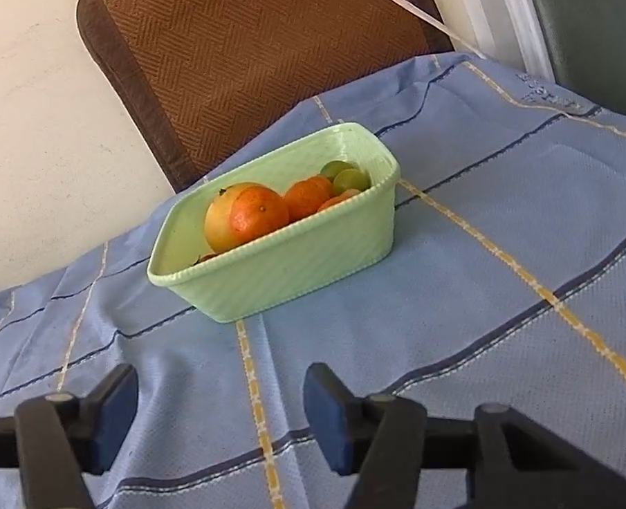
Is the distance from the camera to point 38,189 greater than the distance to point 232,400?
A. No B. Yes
B
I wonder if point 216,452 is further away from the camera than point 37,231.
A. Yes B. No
B
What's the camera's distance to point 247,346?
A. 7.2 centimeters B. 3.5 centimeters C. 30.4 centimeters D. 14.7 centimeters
C
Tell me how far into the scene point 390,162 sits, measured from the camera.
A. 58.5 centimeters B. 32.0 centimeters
B
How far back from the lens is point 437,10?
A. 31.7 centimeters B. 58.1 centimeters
B
